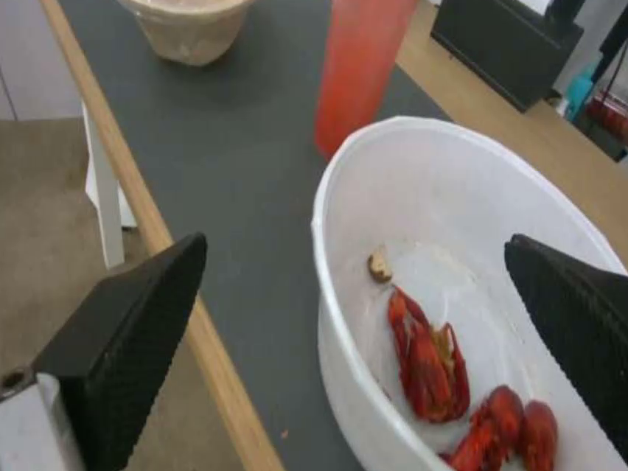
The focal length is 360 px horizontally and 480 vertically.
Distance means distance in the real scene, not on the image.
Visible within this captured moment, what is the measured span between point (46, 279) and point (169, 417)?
0.532 m

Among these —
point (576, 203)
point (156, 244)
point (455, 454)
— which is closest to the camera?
point (455, 454)

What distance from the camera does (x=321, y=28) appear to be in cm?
55.2

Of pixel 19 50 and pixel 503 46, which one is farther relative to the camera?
pixel 19 50

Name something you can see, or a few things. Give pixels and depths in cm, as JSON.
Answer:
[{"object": "white bowl", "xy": [442, 245], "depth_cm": 31.8}]

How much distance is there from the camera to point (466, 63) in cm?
62.2

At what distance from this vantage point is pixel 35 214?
123.2cm

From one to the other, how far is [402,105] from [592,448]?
0.372 m

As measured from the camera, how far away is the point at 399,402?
25.6 centimetres

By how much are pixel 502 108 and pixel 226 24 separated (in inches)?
17.47

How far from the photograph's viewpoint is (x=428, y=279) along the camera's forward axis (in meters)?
0.318

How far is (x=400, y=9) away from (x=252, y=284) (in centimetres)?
20.6

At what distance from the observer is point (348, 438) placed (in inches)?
8.61

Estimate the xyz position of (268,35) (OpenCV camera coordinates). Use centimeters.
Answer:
(-6.3, -20.8, 50.2)

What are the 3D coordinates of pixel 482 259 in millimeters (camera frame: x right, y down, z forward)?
(148, 16, 308)

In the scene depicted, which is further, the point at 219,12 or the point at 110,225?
the point at 110,225

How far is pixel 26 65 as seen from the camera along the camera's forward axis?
1.319 m

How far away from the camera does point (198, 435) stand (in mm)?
976
